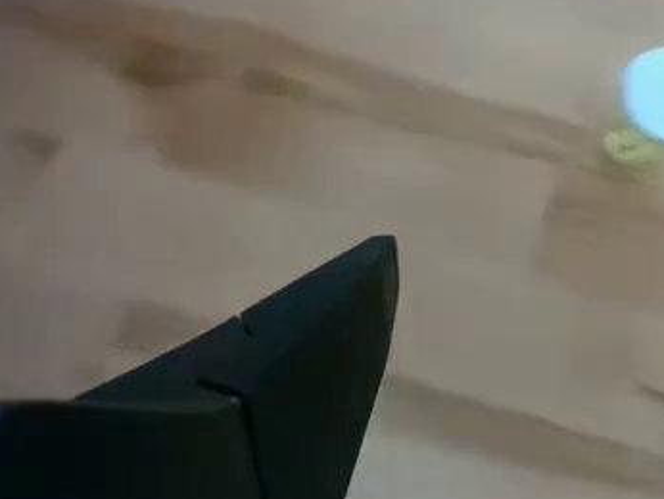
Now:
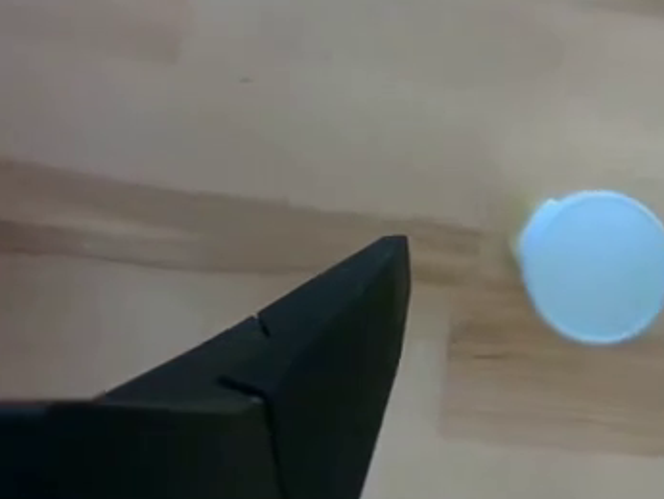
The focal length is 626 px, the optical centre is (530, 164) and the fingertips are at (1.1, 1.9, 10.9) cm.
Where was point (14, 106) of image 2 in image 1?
[287, 0]
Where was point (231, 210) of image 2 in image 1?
[414, 87]
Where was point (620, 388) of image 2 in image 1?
out of view
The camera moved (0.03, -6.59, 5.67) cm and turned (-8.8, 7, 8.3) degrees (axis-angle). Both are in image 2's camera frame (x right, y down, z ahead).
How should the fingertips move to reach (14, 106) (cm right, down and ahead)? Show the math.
Same point in image 1: (287, 0)
Lens distortion: small
Corrected for the turn = (287, 0) rotated by (8.8, -7, -8.3) degrees = (147, -74)
Parallax in y = -74 - 106 = -180 px
Pixels from centre = -74 - 164 = -238 px
Depth = (focal length × move down - pixels from centre × move ahead) / parallax = (626 × (-6.59) - (-238) × 5.67) / (-180) = (-4125.34 - (-1349.46)) / (-180) = -2775.88 / (-180) = 15.4 cm
Right of the camera ≈ -12.9 cm
Down from the camera ≈ -1.5 cm
Offset = (right, down, depth) - fingertips = (-12.9, -1.5, 15.4) - (1.1, 1.9, 10.9) = (-14.0, -3.4, 4.5) cm
Would closing now pinch that exact spot? no
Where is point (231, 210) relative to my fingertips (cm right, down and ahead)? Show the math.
Same point in image 1: (414, 87)
Lens distortion: small
Corrected for the turn = (414, 87) rotated by (8.8, -7, -8.3) degrees = (310, 7)
Parallax in y = 7 - 210 = -203 px
Pixels from centre = 7 - 164 = -157 px
Depth = (focal length × move down - pixels from centre × move ahead) / parallax = (626 × (-6.59) - (-157) × 5.67) / (-203) = (-4125.34 - (-890.19)) / (-203) = -3235.15 / (-203) = 15.9 cm
Right of the camera = (x - centre x) × depth / focal length = (231 - 530) × 15.9 / 626 = -7.6 cm
Down from the camera = (y - centre y) × depth / focal length = (210 - 164) × 15.9 / 626 = 1.2 cm
Offset = (right, down, depth) - fingertips = (-7.6, 1.2, 15.9) - (1.1, 1.9, 10.9) = (-8.7, -0.7, 5.0) cm
Would closing now pinch that exact spot? no
